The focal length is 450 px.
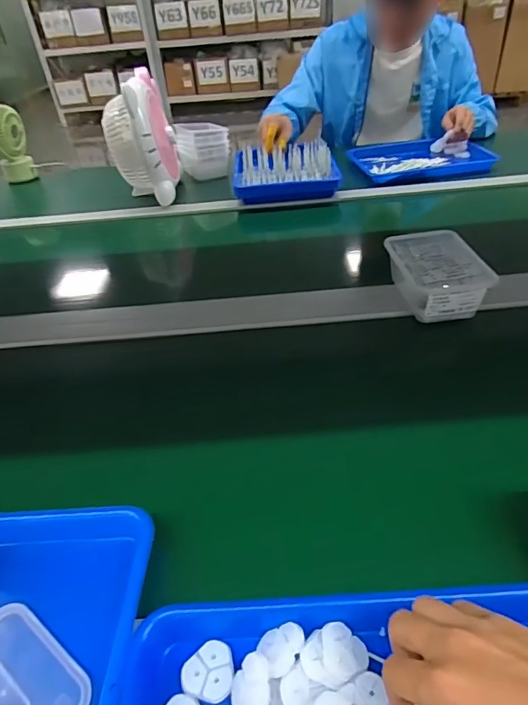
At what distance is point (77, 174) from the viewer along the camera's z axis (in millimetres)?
1467

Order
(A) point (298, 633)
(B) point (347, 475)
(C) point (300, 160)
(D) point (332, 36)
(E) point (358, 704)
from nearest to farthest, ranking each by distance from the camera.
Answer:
(E) point (358, 704), (A) point (298, 633), (B) point (347, 475), (C) point (300, 160), (D) point (332, 36)

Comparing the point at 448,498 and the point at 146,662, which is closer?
the point at 146,662

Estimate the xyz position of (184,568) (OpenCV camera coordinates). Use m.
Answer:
(-0.120, 0.326, 0.683)

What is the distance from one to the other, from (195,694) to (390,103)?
61.33 inches

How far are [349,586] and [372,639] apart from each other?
36.9 centimetres

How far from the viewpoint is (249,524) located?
0.713m

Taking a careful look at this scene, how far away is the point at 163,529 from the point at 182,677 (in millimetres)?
393

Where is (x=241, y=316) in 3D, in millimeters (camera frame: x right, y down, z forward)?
(-45, -74, 935)

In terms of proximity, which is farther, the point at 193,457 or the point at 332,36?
the point at 332,36

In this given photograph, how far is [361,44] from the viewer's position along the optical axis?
1.331 m

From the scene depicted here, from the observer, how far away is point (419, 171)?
1140mm

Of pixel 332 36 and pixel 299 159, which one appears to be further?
pixel 332 36

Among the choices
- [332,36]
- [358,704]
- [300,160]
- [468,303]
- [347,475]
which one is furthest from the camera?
[332,36]

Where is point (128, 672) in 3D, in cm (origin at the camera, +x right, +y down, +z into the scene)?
(-9.4, 22.1, 31.1)

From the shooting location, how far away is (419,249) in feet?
2.262

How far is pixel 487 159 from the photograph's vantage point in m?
1.158

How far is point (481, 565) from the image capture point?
24.16 inches

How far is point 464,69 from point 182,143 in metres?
0.898

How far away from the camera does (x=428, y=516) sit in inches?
26.10

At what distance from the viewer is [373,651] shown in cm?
32.2

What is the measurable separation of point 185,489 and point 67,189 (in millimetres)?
1139

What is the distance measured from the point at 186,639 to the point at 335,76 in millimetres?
1501
